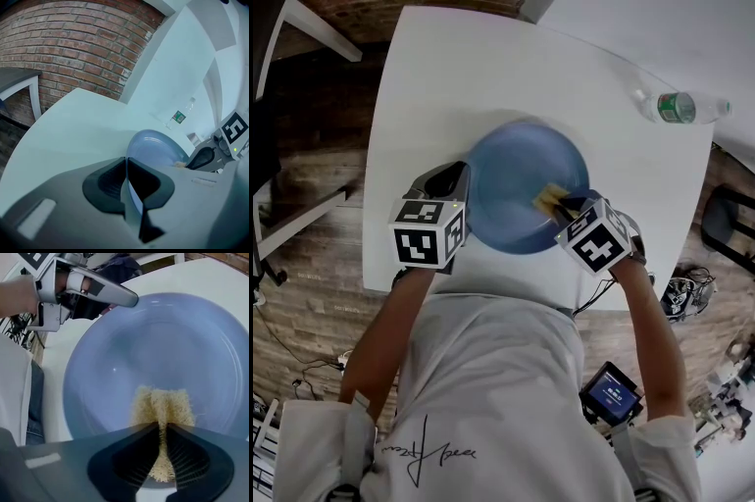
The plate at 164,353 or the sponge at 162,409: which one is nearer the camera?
the sponge
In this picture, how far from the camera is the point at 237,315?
about 107 millimetres
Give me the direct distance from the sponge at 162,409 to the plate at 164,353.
about 80 millimetres
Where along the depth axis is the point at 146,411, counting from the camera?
about 123 millimetres
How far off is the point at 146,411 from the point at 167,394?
about 32 millimetres
